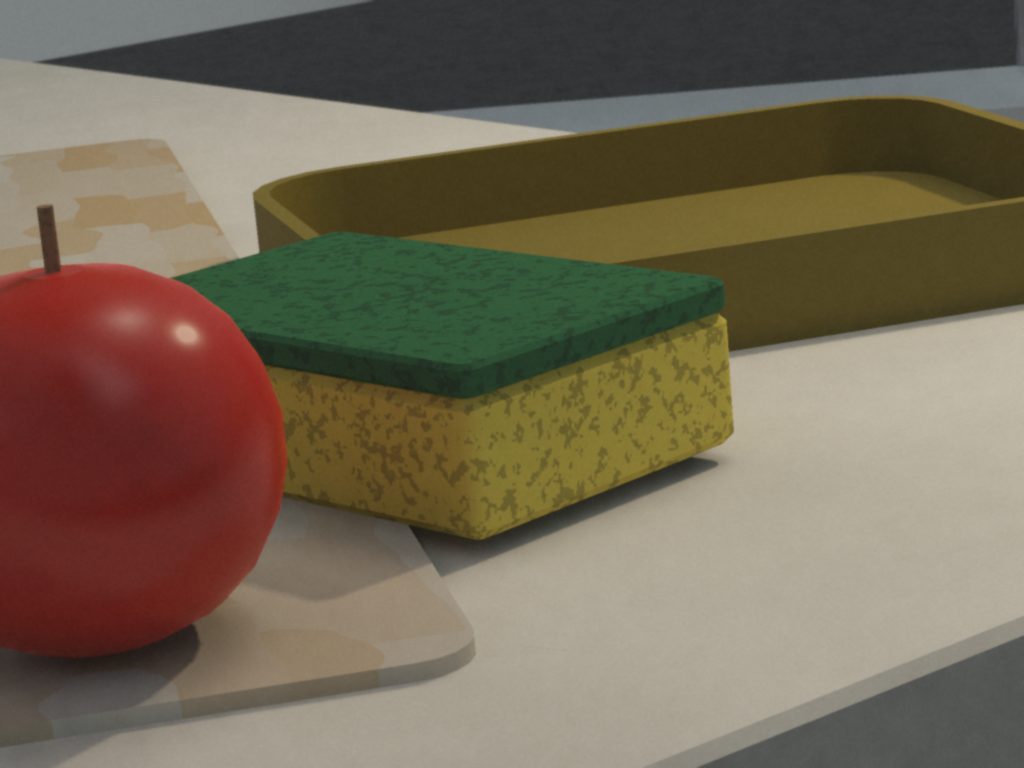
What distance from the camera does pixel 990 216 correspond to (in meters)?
0.612

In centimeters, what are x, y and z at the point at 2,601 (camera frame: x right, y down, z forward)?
(-7.4, 3.2, 42.1)

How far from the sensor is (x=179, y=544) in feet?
1.382

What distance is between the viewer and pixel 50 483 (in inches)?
16.25

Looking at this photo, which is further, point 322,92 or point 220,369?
point 322,92

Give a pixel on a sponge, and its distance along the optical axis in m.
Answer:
(475, 374), 0.475 m

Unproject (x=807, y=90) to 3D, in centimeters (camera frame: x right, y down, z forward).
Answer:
(22.4, -22.2, 218.7)

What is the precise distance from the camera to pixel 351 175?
723 millimetres

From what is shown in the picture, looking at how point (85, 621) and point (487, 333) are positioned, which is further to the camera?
point (487, 333)

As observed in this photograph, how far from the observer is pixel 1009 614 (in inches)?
17.15

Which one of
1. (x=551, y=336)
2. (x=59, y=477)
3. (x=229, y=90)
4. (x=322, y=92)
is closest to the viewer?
(x=59, y=477)

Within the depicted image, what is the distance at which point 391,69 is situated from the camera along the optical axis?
5166 millimetres

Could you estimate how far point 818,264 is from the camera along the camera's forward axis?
1.980 feet

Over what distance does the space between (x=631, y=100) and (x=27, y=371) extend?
181.7cm

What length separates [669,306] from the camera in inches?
20.00

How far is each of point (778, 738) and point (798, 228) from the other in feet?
1.018

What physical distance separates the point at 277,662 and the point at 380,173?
1.002 ft
